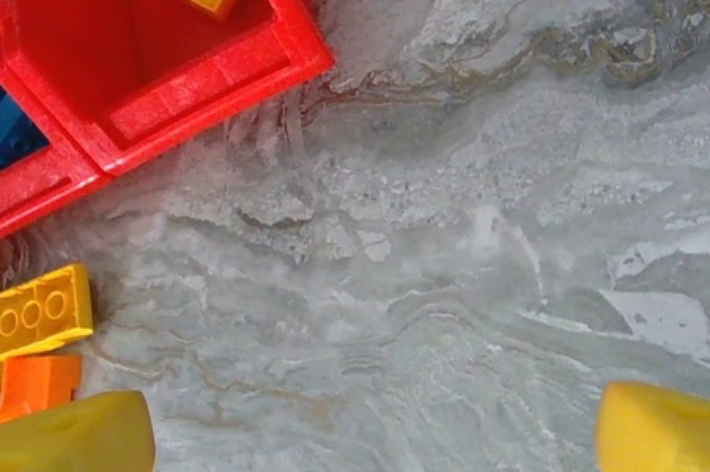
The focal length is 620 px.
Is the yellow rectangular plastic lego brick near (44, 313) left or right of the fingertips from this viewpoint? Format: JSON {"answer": "left"}
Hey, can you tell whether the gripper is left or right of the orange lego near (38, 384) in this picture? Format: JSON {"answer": "right"}
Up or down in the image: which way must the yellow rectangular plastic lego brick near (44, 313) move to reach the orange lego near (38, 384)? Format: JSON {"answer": "down"}
